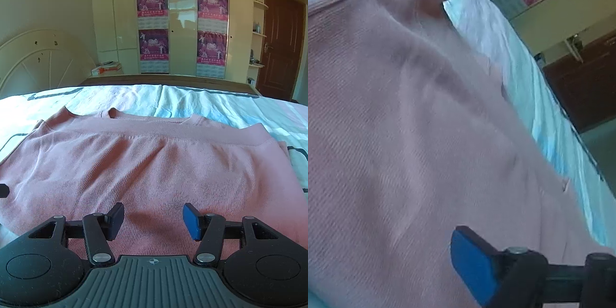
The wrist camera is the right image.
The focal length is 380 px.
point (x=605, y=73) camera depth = 3.159 meters
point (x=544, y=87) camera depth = 0.531 meters
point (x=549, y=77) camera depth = 3.200 meters
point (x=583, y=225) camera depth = 0.456 meters
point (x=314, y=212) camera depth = 0.134 meters
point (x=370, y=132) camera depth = 0.188 meters
